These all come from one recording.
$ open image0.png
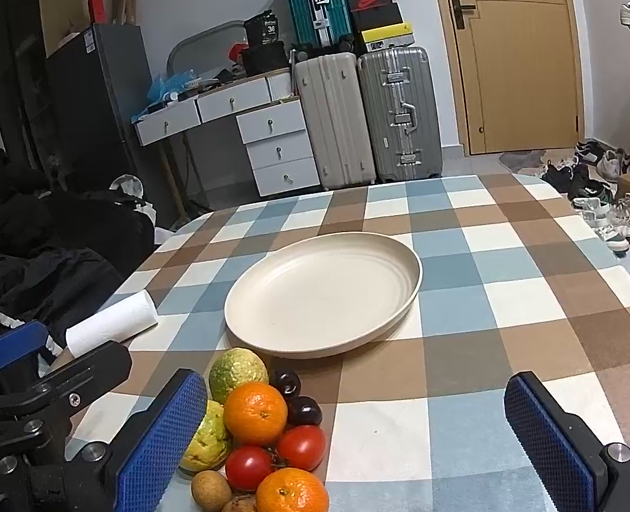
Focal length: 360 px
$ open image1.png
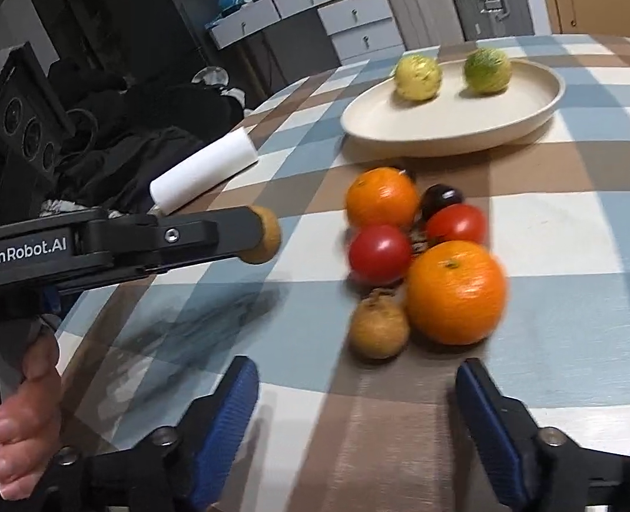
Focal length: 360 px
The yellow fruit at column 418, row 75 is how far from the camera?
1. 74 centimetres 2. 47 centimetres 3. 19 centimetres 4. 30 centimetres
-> 4
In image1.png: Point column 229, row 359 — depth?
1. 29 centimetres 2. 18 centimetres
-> 2
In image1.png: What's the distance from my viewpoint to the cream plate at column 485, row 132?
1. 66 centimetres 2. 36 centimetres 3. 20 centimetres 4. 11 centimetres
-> 3
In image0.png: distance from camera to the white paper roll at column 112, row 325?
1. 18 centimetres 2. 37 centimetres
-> 2
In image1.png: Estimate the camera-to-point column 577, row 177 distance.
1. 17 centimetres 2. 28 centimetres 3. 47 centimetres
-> 1
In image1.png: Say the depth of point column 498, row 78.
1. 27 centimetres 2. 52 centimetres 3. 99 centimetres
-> 1
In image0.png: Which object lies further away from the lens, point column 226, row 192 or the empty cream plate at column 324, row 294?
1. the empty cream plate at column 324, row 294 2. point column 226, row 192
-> 2
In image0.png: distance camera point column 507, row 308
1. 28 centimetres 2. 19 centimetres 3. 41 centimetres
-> 1
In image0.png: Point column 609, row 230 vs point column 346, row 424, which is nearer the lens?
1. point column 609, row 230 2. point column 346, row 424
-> 2
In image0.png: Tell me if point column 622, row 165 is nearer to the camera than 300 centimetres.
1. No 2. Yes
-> 2
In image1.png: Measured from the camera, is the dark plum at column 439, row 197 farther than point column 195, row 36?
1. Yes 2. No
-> 2
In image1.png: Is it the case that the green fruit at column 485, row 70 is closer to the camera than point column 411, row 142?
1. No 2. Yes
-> 1
